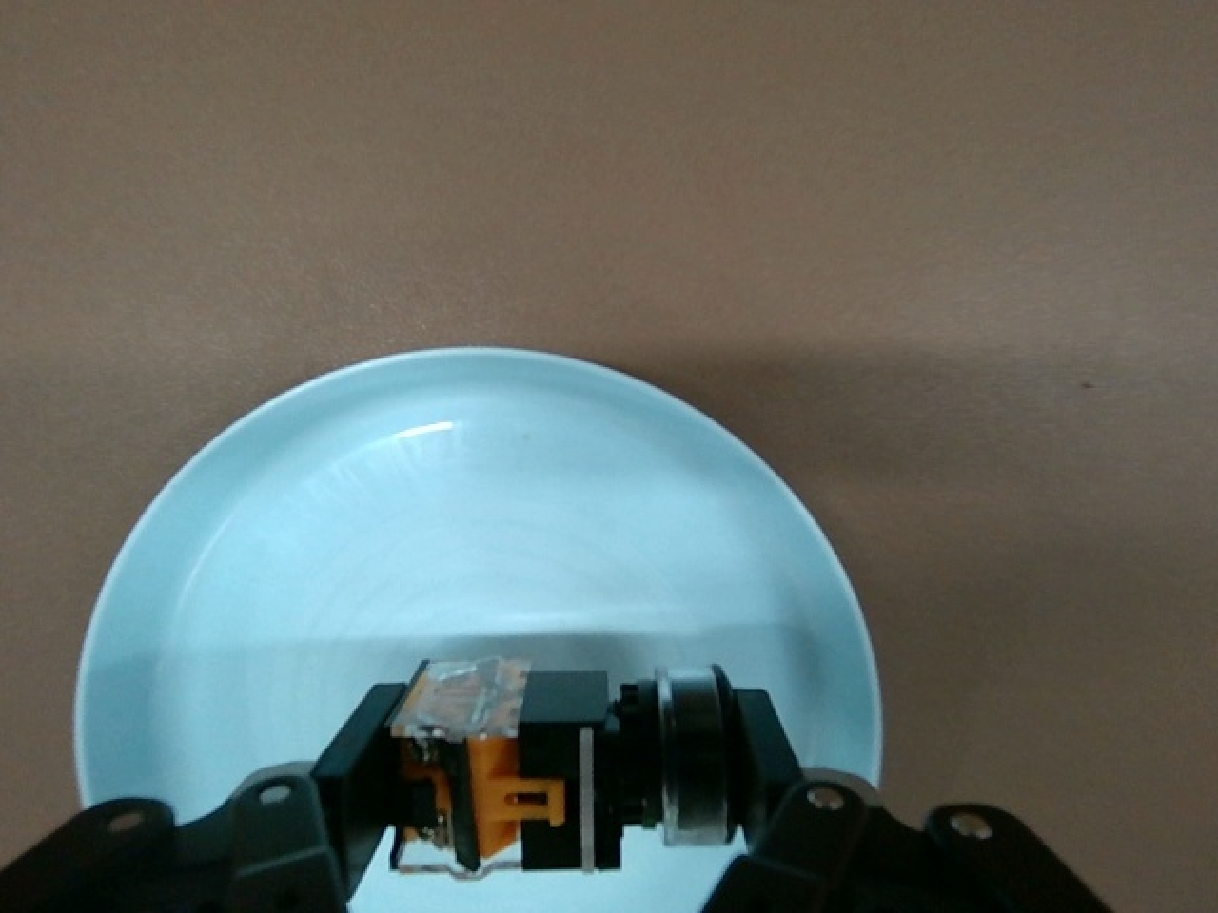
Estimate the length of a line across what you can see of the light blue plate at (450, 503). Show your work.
Physical size ≈ 16.5 cm
Edge pixels: (101, 596), (835, 555)
Size in pixels = √((835 − 101)² + (596 − 555)²) = 735 px
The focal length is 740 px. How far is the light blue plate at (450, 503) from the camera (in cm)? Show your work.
Distance = focal length × physical size ÷ size in pixels = 740 × 16.5 ÷ 735 = 16.6 cm
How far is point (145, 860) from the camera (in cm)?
9.9
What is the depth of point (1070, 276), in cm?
18.1
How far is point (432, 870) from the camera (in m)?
0.14
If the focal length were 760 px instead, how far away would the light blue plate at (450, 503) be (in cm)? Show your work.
Distance = focal length × physical size ÷ size in pixels = 760 × 16.5 ÷ 735 = 17.1 cm
